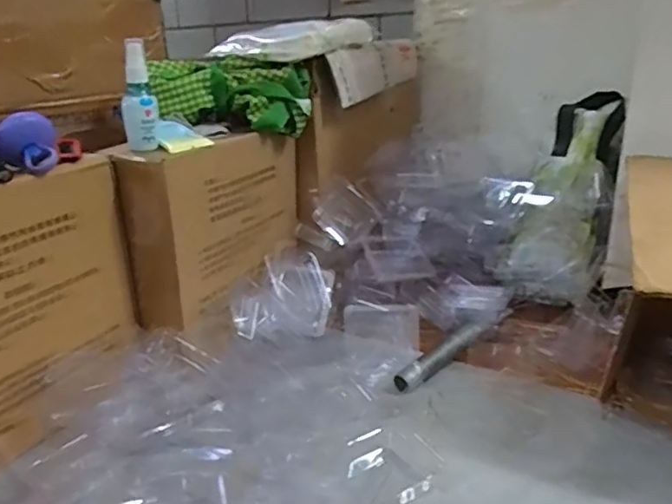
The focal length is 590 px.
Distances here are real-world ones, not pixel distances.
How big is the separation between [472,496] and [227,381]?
0.898 feet

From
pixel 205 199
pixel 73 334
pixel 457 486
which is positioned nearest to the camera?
pixel 457 486

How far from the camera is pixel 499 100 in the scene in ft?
3.58

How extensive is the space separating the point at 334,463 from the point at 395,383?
140 mm

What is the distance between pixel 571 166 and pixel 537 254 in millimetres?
140

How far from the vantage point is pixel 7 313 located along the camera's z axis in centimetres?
54.7

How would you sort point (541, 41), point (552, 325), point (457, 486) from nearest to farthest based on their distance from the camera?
point (457, 486) → point (552, 325) → point (541, 41)

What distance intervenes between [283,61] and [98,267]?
357 millimetres

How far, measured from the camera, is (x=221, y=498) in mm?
513

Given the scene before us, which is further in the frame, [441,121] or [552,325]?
[441,121]

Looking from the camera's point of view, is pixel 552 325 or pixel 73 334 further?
pixel 552 325

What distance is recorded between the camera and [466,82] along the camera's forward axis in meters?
1.09

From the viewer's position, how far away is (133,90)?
647 mm

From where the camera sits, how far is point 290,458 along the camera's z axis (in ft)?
1.85

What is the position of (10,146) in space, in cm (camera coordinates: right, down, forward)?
(-32.5, -10.6, 56.4)

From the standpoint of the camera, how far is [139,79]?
64.4cm

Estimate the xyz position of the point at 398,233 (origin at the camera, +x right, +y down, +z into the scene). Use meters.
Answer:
(0.091, -0.027, 0.877)

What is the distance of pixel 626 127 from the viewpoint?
2.785 ft

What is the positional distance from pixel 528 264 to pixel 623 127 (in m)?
0.24

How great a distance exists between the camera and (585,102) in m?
0.97

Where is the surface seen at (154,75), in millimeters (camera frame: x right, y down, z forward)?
(-245, -238, 778)

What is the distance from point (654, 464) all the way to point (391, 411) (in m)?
0.25

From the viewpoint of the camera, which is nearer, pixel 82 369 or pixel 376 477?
pixel 376 477
